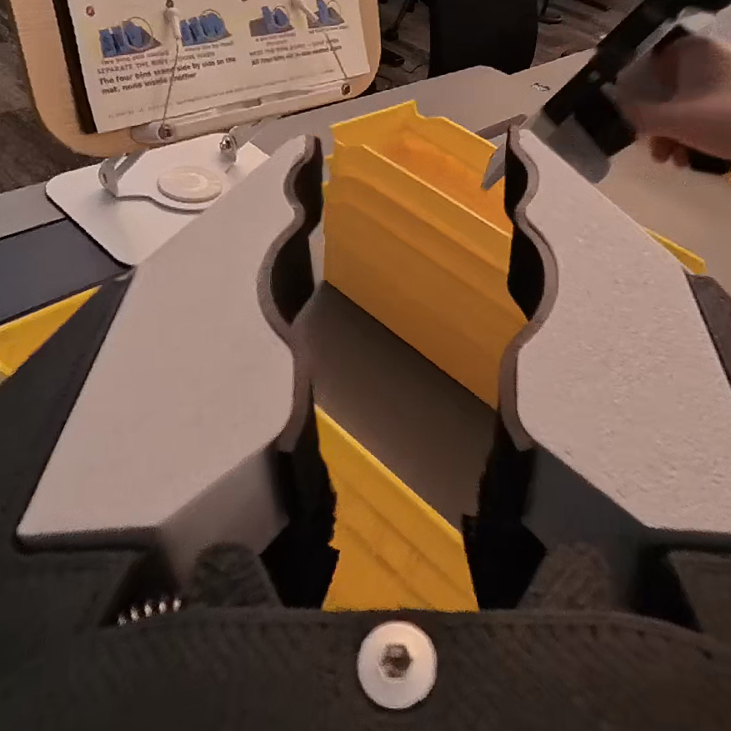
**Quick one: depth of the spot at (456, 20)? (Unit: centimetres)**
116.9

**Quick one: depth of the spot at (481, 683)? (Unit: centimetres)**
5.6

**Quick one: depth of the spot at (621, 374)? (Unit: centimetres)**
7.9

